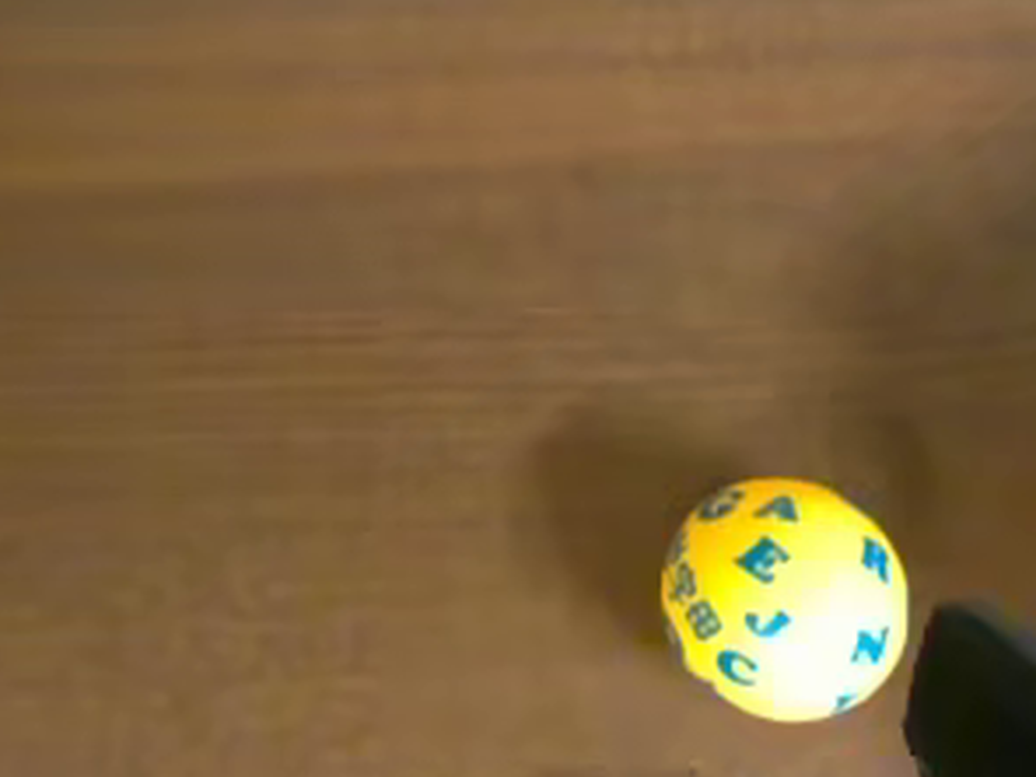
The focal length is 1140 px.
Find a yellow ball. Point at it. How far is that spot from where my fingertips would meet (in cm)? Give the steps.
Where the fingertips would meet: pixel (379, 670), depth ≈ 9.5 cm
Yellow ball: pixel (782, 575), depth ≈ 30.0 cm
Forward = object depth − fingertip depth = 30.0 − 9.5 = 20.5 cm
Right of the fingertips ≈ 10.5 cm
Down from the fingertips ≈ 4.8 cm
Total distance = √(forward² + right² + down²) = √(20.5² + 10.5² + 4.8²) = 23.5 cm
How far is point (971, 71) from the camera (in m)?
0.434
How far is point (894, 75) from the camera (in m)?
0.434
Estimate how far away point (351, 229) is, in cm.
41.3
